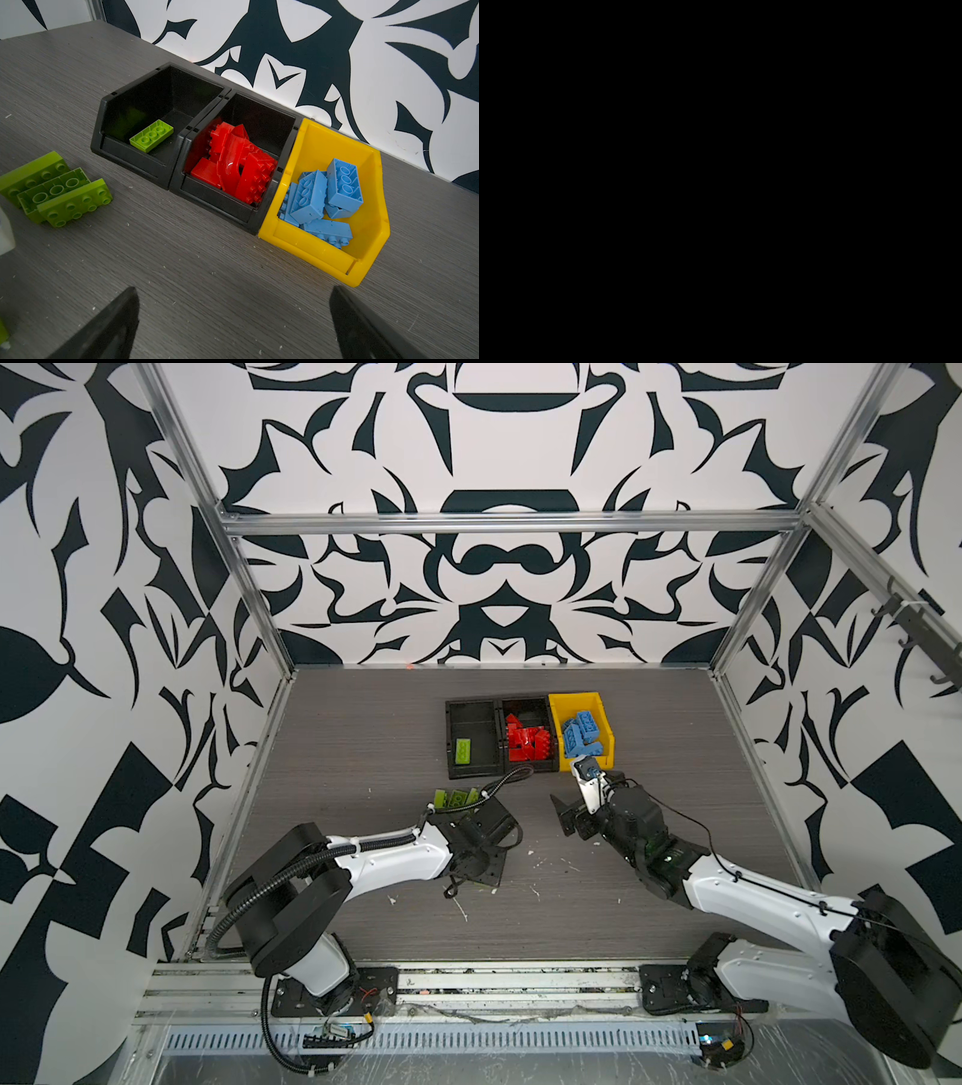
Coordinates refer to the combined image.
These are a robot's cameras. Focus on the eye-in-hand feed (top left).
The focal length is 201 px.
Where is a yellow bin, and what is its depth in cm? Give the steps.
Position in the image: (303, 250)
Edge pixels: (281, 181), (389, 229)
Size in pixels = √((389 − 281)² + (229 − 181)²) = 118 px
True size ≈ 11.9 cm
Distance from the camera = focal length × true size / size in pixels = 201 × 11.9 / 118 = 20.3 cm
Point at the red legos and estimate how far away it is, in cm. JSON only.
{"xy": [235, 168], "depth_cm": 25.7}
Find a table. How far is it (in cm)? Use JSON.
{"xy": [459, 249], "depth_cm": 31.5}
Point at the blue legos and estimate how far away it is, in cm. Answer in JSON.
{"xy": [323, 196], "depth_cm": 23.4}
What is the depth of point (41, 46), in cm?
46.9
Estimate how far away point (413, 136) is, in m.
0.435
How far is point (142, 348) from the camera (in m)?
0.181
